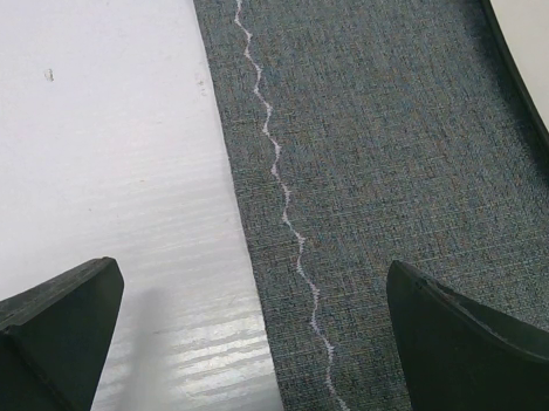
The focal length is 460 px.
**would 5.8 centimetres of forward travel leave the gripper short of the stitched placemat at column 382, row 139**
yes

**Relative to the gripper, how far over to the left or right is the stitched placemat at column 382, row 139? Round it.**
0.06 metres to the right

